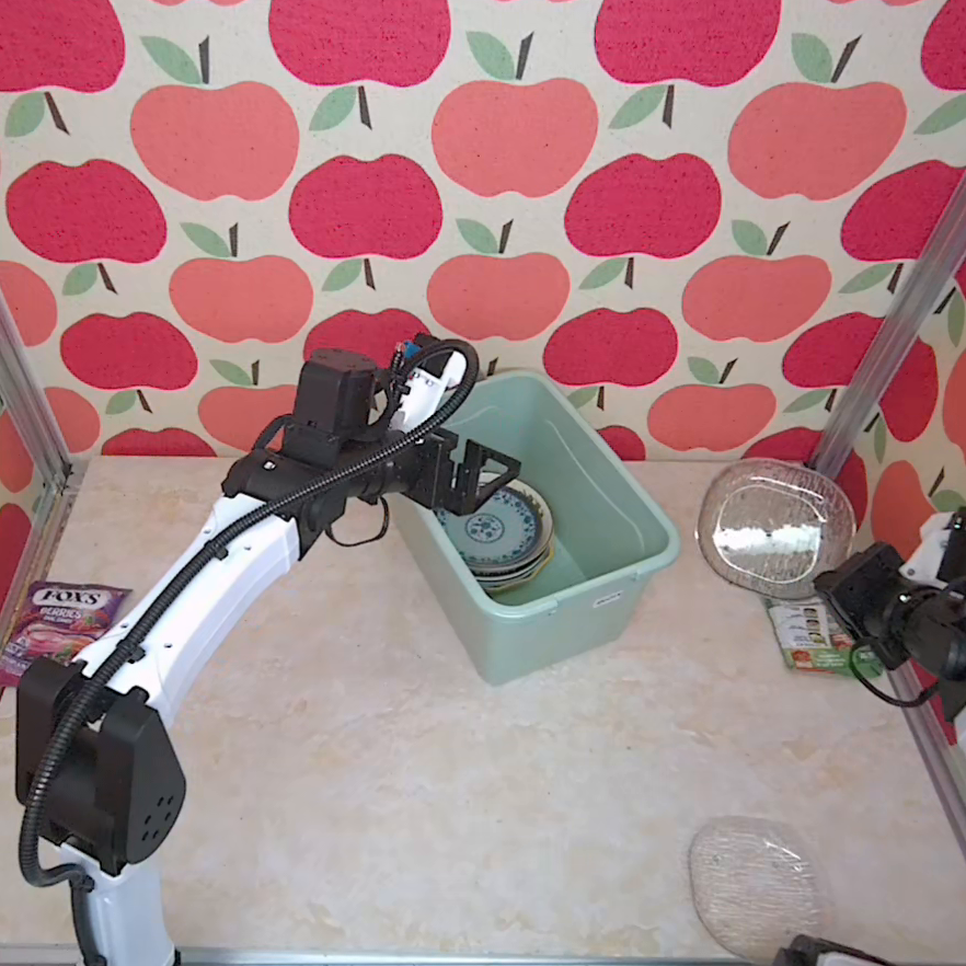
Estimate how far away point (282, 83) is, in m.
0.87
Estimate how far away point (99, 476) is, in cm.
123.7
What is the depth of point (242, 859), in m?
0.87
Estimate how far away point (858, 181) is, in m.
0.94
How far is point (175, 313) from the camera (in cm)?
107.8
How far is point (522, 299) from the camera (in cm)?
107.1
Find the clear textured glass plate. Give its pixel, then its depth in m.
(716, 866), 0.854 m
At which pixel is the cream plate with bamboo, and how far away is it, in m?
(535, 571), 1.073 m
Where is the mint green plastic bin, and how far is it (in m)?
(612, 531), 0.987 m
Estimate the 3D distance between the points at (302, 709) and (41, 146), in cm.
71.6
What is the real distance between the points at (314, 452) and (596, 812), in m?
0.54
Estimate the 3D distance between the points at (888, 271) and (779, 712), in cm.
58.0
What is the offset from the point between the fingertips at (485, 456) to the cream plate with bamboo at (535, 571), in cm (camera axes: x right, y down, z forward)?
9.6, 12.5, 27.3
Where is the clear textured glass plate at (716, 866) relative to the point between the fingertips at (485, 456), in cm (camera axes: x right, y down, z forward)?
25.2, 43.1, 5.4
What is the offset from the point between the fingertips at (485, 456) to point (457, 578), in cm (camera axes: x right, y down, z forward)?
-2.3, 12.5, 6.8
